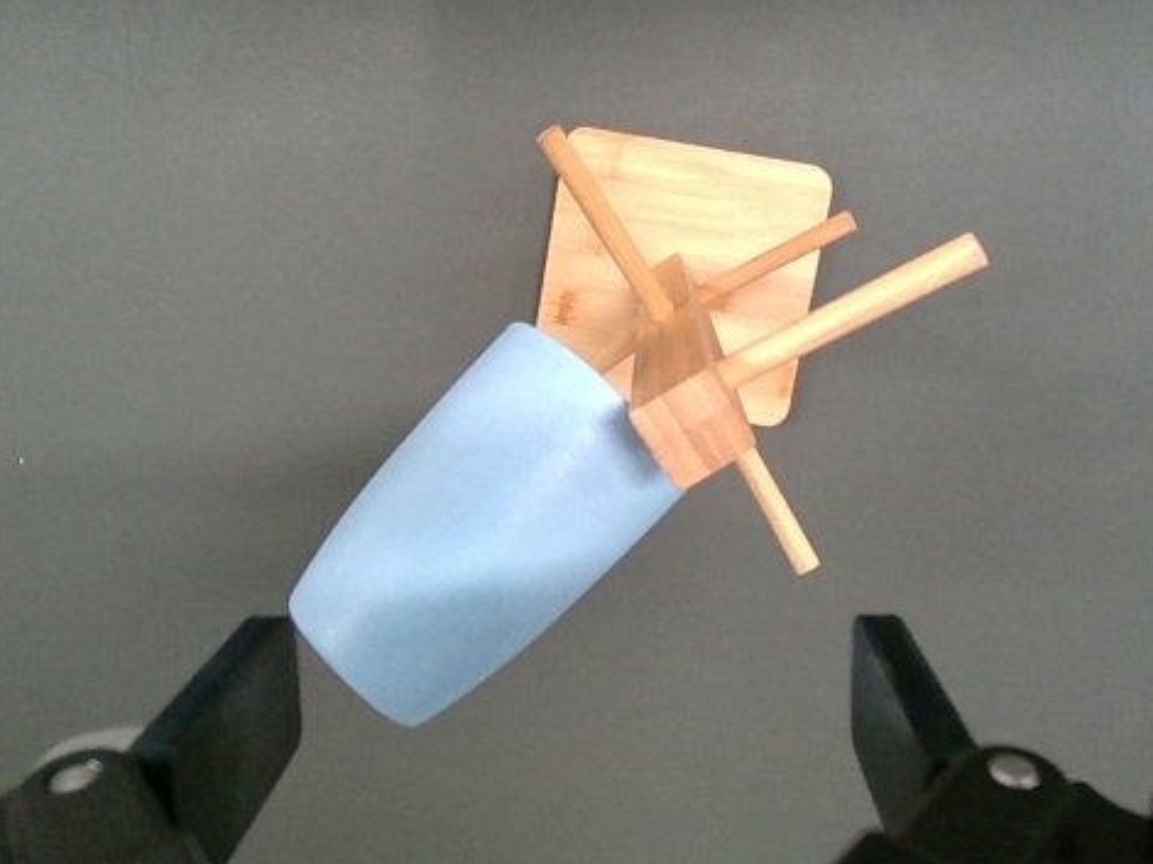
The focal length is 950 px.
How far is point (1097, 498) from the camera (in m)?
0.592
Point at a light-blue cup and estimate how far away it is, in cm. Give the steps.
Position in the image: (522, 488)
Edges: (335, 671), (616, 390)
Span in the image = sqrt((616 - 335)^2 + (671 - 390)^2) = 397 px
Physical span ≈ 10.8 cm
Distance = focal length * physical span / span in the image = 950 * 10.8 / 397 = 25.8 cm
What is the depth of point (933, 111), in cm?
56.4
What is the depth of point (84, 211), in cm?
59.0
